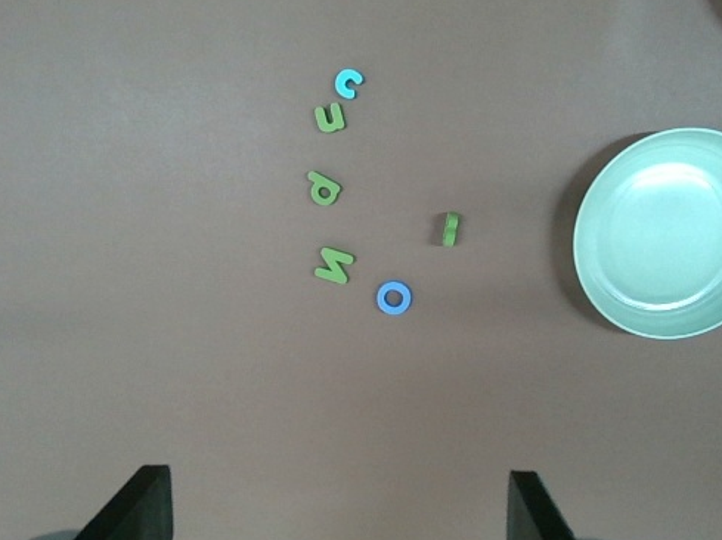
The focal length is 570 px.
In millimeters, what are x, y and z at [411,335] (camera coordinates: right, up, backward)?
(50, -66, -570)

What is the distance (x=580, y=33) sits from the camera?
51.2 centimetres

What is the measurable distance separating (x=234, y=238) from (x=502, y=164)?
0.264m

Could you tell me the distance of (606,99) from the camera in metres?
0.523

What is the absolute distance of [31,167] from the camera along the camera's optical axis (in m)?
0.542

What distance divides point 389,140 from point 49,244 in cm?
34.0

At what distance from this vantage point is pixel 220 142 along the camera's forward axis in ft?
1.758

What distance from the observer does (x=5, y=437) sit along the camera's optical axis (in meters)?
0.596

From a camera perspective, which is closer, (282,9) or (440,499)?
(282,9)

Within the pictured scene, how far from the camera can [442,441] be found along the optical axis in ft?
1.941

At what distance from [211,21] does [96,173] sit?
0.176 metres

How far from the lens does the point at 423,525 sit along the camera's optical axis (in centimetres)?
61.0

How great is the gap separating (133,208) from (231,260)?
103 mm

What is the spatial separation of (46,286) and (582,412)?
55.3cm

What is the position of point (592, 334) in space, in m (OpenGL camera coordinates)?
(0.233, -0.065, -0.567)

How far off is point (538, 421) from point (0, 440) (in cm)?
55.9

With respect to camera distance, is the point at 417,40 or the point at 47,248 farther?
the point at 47,248

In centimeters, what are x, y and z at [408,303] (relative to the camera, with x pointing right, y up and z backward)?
(4.6, -3.3, -55.9)

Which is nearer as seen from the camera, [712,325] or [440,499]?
[712,325]

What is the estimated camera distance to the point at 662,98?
1.713ft

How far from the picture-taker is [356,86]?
0.524m
